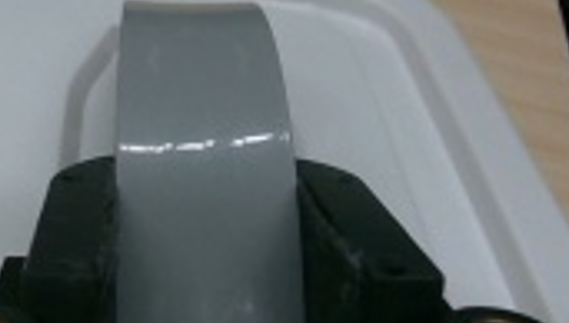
the surface at [457, 214] camera range:
20.4 centimetres
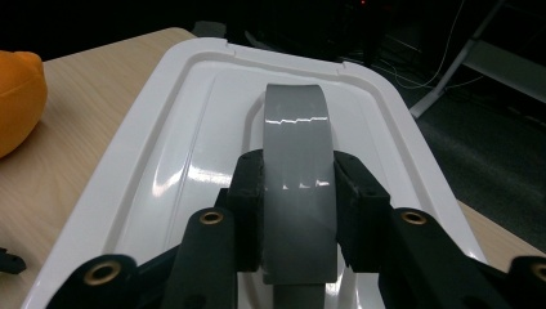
the surface at [92, 137] camera range:
35.2 centimetres
